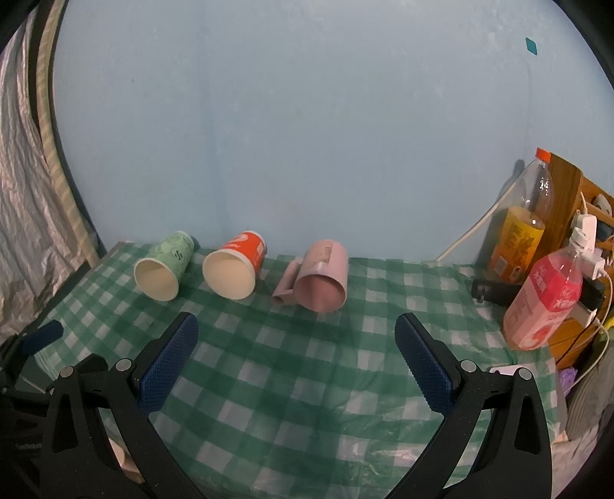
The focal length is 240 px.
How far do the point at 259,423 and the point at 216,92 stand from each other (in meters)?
0.462

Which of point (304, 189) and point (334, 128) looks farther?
point (304, 189)

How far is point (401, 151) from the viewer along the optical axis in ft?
1.038

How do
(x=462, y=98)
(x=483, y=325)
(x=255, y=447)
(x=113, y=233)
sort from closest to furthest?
(x=255, y=447), (x=462, y=98), (x=483, y=325), (x=113, y=233)

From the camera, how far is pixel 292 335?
1.010ft

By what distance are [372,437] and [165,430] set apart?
0.234 meters

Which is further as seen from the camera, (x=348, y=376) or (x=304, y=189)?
(x=304, y=189)

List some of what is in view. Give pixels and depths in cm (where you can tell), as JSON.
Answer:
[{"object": "wooden shelf", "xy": [568, 199]}, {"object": "red paper cup", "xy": [236, 266]}, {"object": "pink drink bottle", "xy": [545, 295]}, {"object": "orange drink bottle", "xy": [518, 226]}, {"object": "green paper cup", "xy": [163, 266]}, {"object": "pink mug", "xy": [322, 282], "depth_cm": 35.0}]

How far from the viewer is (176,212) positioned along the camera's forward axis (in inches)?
17.74

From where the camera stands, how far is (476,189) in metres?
0.316

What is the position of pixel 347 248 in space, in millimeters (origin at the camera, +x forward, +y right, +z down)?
(433, 92, -3)

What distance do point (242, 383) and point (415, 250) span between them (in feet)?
1.205

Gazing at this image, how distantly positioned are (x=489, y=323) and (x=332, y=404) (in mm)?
281

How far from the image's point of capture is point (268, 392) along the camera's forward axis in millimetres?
238

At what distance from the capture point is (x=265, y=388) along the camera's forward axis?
9.57 inches

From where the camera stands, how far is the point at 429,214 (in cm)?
36.5

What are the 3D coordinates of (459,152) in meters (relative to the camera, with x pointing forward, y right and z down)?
(0.291, 0.259, -0.155)

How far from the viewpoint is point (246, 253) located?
0.351 metres
